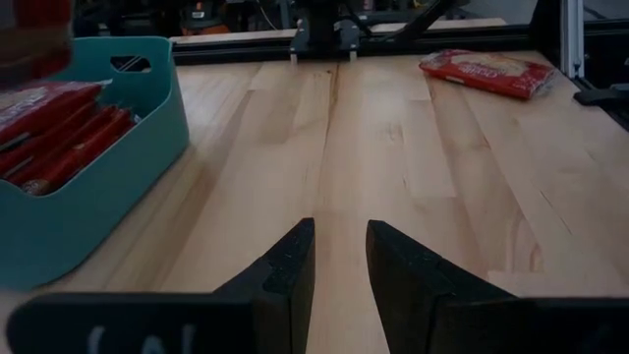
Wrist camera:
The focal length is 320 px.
Relative to the lone packet at column 486, row 71, is steering to the left a move toward or away from it?
away from

If we cropped this photo down to only its left half, would the part of the tub at column 108, row 187 still be in it?
yes

